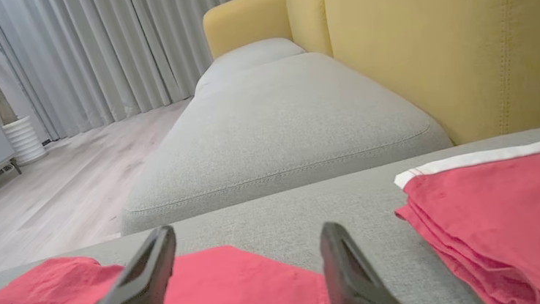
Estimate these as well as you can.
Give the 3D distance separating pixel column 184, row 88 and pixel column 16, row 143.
About 156 centimetres, straight-line.

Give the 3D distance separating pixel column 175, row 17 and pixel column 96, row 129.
About 130 centimetres, straight-line.

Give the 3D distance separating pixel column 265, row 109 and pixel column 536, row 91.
About 45 centimetres, straight-line.

